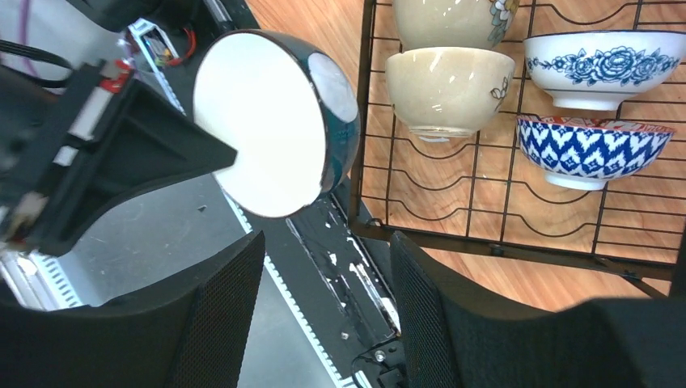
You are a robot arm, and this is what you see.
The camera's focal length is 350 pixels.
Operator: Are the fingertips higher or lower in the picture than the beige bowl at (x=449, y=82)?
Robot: lower
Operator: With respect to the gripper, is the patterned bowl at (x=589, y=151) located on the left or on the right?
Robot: right
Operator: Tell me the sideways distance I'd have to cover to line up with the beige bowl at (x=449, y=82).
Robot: right: 0.094 m
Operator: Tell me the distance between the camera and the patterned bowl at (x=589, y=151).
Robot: 0.267 m
